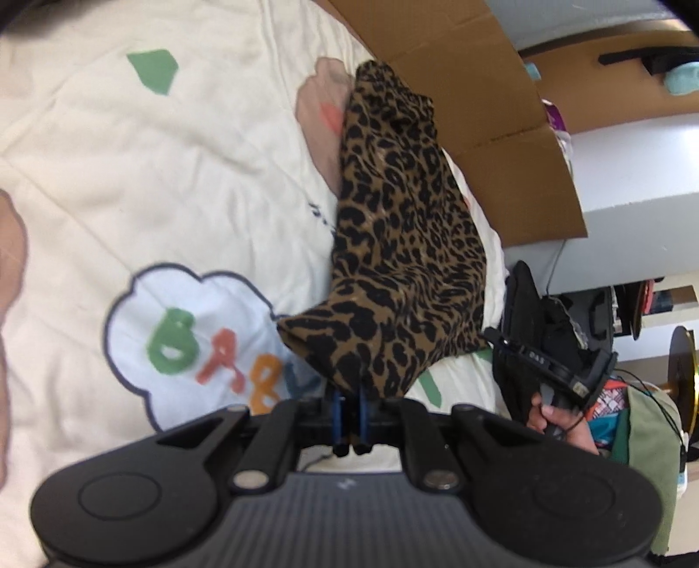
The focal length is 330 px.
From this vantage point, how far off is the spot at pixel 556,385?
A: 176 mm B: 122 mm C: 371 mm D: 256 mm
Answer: C
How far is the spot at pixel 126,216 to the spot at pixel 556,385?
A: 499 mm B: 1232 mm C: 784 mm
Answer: A
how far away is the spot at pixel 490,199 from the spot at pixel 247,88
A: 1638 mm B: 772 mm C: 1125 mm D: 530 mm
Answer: D
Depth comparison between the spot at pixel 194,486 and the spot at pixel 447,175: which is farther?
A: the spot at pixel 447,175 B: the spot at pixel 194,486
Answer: A
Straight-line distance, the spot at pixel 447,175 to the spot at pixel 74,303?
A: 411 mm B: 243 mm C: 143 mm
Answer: A
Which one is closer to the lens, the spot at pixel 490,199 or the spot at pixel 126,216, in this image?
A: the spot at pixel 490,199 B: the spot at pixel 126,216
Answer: B
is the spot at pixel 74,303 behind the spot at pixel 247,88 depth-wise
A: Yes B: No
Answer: B
